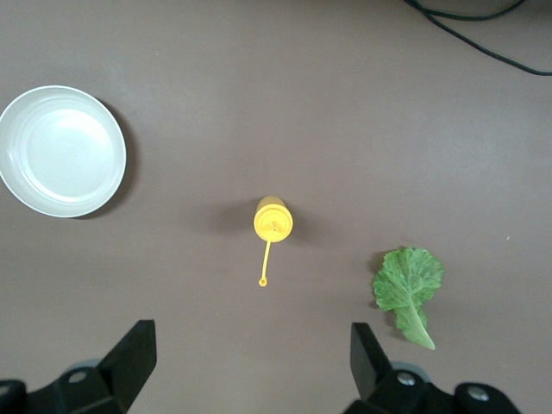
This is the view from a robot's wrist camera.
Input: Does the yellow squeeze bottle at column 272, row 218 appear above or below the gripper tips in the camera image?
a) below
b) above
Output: b
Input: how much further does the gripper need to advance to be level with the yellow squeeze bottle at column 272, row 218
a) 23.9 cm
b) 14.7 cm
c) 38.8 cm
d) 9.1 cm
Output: a
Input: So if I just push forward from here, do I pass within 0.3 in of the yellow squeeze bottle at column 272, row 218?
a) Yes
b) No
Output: b
